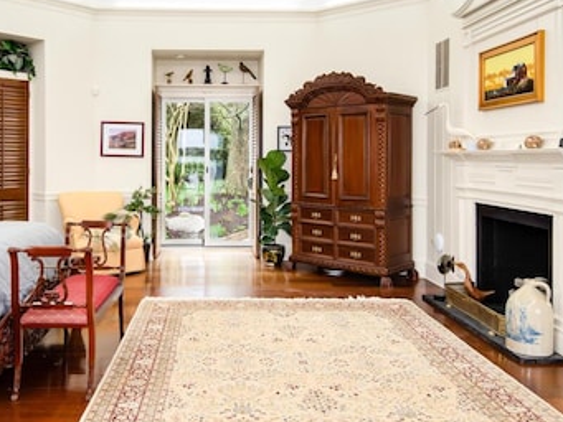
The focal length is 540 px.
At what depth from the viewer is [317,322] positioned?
426 cm

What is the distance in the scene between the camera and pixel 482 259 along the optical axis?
4767 mm

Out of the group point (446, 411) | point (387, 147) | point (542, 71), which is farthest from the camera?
point (387, 147)

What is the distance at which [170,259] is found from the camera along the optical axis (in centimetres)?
671

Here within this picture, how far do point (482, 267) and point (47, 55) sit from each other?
493 cm

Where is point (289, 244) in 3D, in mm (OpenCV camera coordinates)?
(78, 397, 6736)

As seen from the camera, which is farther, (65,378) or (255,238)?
(255,238)

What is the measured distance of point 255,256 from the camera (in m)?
6.91

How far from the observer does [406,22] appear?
233 inches

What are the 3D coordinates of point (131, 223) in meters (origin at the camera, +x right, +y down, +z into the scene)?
(-1.68, 0.14, 5.92)

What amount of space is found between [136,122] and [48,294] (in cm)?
373

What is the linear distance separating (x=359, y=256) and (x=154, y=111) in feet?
10.2

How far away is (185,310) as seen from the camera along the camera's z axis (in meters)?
4.48

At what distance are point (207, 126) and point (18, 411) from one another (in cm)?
507

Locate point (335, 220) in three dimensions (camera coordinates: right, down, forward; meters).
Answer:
(0.55, 0.08, 5.77)

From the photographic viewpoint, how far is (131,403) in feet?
9.31

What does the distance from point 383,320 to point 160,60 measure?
4.49 metres

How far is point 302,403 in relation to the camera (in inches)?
114

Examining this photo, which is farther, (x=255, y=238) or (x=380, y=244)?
(x=255, y=238)

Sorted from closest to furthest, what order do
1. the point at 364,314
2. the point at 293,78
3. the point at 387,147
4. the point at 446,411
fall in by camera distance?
1. the point at 446,411
2. the point at 364,314
3. the point at 387,147
4. the point at 293,78

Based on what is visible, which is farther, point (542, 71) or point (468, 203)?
point (468, 203)

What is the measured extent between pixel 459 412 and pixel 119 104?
4956mm

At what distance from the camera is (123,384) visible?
3.05 metres
